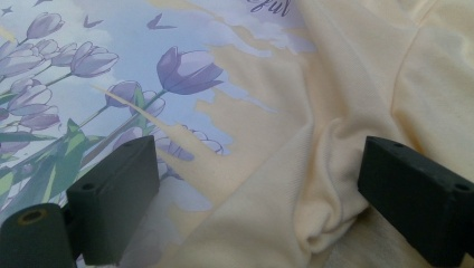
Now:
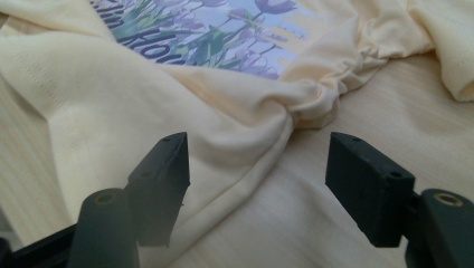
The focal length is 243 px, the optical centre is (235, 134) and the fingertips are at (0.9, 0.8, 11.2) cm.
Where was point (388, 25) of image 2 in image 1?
[361, 135]
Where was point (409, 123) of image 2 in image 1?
out of view
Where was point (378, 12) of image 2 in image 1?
[347, 111]
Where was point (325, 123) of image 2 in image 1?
out of view
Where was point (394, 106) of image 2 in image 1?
out of view
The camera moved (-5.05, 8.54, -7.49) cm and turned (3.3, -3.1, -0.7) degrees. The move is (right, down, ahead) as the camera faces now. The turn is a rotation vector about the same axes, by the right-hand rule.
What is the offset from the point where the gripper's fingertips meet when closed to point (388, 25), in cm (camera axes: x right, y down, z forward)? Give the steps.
Same point in image 1: (361, 135)
Lens distortion: small
Corrected for the turn = (361, 135) rotated by (-3.3, 3.1, 0.7) degrees = (378, 151)
Shift in y = 151 - 25 = 126 px
Pixels from centre = 151 - 134 = 17 px
Depth = (focal length * move down - pixels from centre * move ahead) / shift = (243 * 8.54 - 17 * (-7.49)) / 126 = (2075.22 - (-127.33)) / 126 = 2202.55 / 126 = 17.5 cm
Right of the camera ~ 11.1 cm
Down from the camera ~ -8.0 cm
Offset = (right, down, depth) - fingertips = (11.1, -8.0, 17.5) - (0.9, 0.8, 11.2) = (10.2, -8.8, 6.3) cm
Would the fingertips close on that exact spot? no
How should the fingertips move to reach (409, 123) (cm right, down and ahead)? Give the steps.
Same point in image 1: out of view, so can't triangulate
Depth ~ 14.0 cm
Right of the camera = (x - centre x) * depth / focal length = (409 - 235) * 14.0 / 243 = 10.0 cm
Down from the camera = (y - centre y) * depth / focal length = (123 - 134) * 14.0 / 243 = -0.6 cm
Offset = (right, down, depth) - fingertips = (10.0, -0.6, 14.0) - (0.9, 0.8, 11.2) = (9.1, -1.4, 2.8) cm
Would the fingertips close on that exact spot? no
